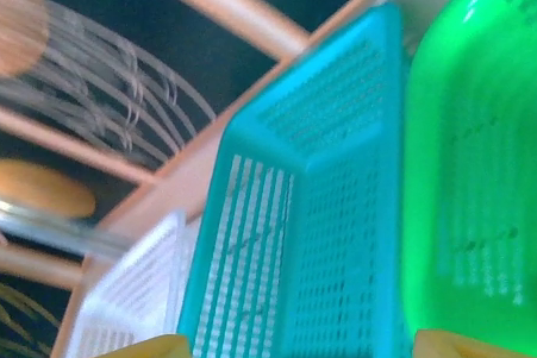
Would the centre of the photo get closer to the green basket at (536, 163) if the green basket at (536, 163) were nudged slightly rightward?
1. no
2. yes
1.
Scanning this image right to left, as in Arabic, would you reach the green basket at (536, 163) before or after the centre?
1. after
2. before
2.
